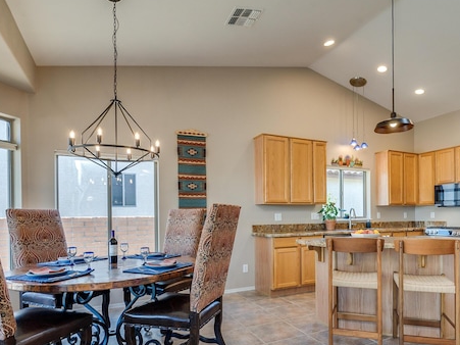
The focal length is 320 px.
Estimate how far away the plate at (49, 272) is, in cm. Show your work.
Edges: (27, 271), (67, 271)
Real size ≈ 25.5 cm
Apparent size = 67 - 27 = 40 px
Depth = focal length * real size / apparent size = 320 * 25.5 / 40 = 204.0 cm
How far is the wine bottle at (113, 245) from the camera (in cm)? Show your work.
Edges: (113, 229), (113, 266)
Real size ≈ 30.0 cm
Apparent size = 266 - 229 = 37 px
Depth = focal length * real size / apparent size = 320 * 30.0 / 37 = 259.5 cm
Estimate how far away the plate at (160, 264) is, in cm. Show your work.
Edges: (144, 265), (177, 262)
Real size ≈ 24.9 cm
Apparent size = sqrt((177 - 144)^2 + (265 - 262)^2) = 33 px
Depth = focal length * real size / apparent size = 320 * 24.9 / 33 = 241.5 cm
